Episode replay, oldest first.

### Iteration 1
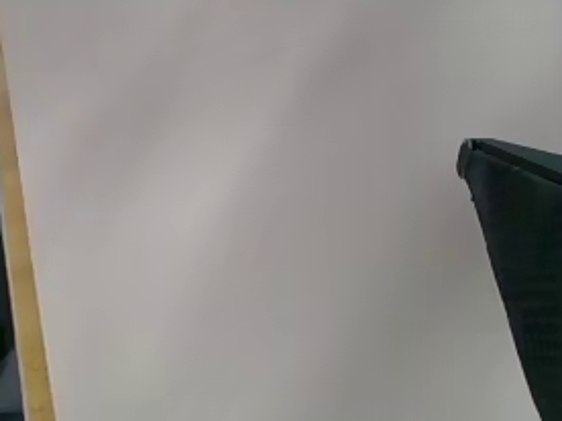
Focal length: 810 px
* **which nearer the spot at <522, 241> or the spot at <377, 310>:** the spot at <522, 241>
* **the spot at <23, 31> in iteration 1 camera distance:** 230 mm
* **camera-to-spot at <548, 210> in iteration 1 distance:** 90 mm

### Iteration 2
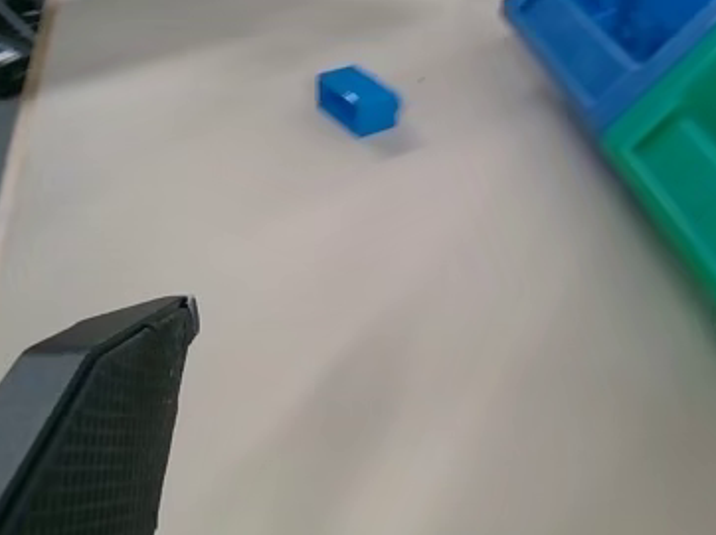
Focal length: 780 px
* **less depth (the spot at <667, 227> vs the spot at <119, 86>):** the spot at <667, 227>
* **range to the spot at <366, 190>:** 286 mm
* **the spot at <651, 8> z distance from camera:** 350 mm
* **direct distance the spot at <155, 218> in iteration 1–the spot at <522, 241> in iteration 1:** 122 mm
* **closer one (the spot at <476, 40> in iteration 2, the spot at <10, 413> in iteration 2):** the spot at <10, 413> in iteration 2
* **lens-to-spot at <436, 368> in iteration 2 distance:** 220 mm
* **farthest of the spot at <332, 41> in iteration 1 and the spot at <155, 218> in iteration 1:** the spot at <332, 41> in iteration 1
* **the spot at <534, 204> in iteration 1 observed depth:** 93 mm
